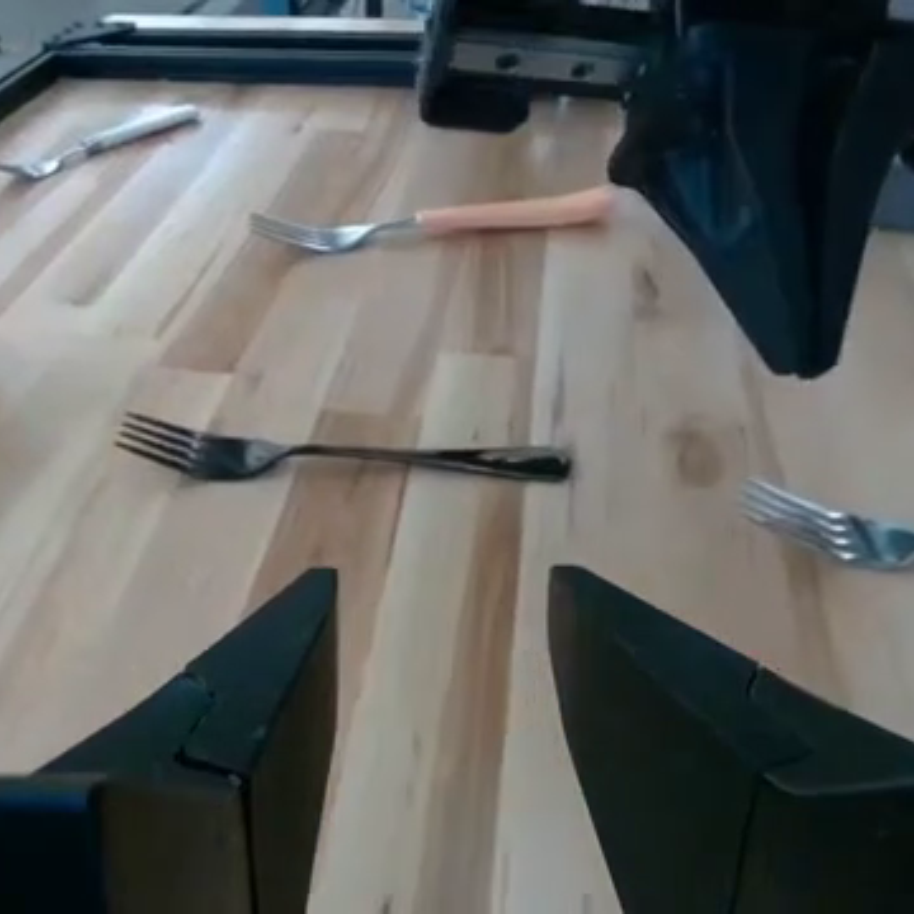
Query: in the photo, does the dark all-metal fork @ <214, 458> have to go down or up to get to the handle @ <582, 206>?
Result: up
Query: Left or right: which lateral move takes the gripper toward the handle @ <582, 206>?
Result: right
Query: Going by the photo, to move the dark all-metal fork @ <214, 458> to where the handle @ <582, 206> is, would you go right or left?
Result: right
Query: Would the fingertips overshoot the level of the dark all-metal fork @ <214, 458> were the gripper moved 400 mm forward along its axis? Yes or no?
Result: Yes.
